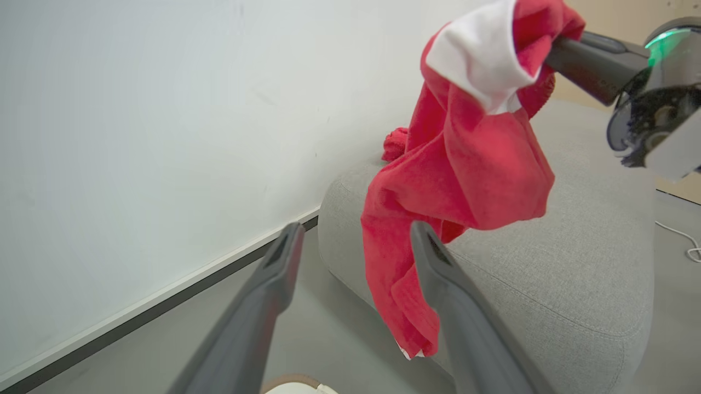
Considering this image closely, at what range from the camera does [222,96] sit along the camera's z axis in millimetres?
540

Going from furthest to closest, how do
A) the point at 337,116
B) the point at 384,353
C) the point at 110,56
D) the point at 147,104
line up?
the point at 337,116 → the point at 384,353 → the point at 147,104 → the point at 110,56

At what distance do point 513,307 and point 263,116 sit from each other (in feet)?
2.005

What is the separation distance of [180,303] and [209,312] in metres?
0.084

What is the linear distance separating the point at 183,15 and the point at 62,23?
0.168 m

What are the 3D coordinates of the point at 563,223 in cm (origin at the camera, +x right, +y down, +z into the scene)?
(33.2, 2.4, 40.8)

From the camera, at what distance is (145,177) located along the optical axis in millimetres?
504

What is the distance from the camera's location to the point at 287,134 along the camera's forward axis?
69.4 cm

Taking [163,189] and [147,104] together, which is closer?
[147,104]

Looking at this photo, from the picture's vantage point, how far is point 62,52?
35.3cm

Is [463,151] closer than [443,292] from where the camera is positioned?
No

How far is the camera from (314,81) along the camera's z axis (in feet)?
2.222

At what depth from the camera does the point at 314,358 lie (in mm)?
591

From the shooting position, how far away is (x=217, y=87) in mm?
524

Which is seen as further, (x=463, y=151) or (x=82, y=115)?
(x=82, y=115)

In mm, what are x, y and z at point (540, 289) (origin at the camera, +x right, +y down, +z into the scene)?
(254, 109, 350)

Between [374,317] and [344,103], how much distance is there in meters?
0.603

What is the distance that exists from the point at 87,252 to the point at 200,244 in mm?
209

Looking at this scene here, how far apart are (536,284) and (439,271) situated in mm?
362

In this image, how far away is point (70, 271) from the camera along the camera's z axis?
1.559 ft

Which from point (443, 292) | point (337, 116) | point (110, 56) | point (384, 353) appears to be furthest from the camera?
point (337, 116)

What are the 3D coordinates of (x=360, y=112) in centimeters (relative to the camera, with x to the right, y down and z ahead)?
(3.1, -30.7, 85.1)

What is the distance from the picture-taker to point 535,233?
0.399 metres
